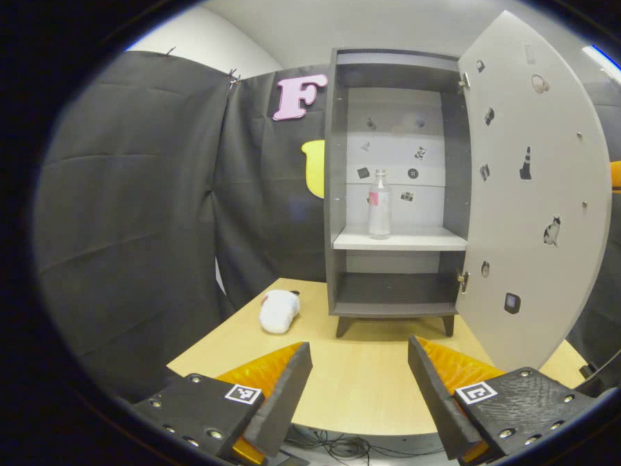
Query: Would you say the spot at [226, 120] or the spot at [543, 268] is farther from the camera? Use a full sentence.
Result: Of the spot at [226, 120] and the spot at [543, 268], the one with the larger depth is the spot at [226, 120].
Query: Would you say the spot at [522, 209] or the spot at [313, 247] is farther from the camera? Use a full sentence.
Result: Of the spot at [522, 209] and the spot at [313, 247], the one with the larger depth is the spot at [313, 247].
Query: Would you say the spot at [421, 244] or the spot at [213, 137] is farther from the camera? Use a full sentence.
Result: Of the spot at [421, 244] and the spot at [213, 137], the one with the larger depth is the spot at [213, 137].
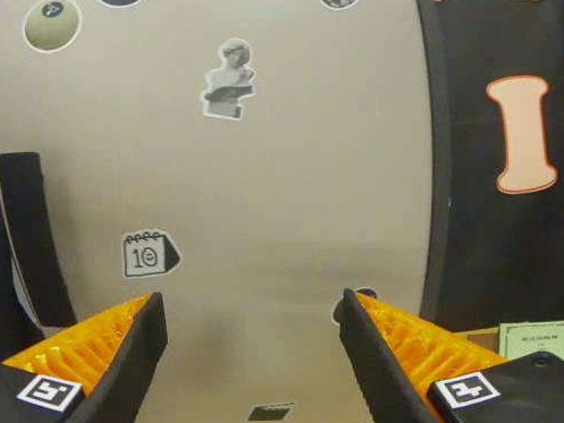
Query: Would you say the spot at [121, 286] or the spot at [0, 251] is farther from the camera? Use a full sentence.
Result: Of the spot at [121, 286] and the spot at [0, 251], the one with the larger depth is the spot at [0, 251].
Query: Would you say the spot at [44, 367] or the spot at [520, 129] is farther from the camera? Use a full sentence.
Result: Of the spot at [44, 367] and the spot at [520, 129], the one with the larger depth is the spot at [520, 129].
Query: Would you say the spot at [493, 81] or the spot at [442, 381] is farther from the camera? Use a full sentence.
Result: Of the spot at [493, 81] and the spot at [442, 381], the one with the larger depth is the spot at [493, 81].
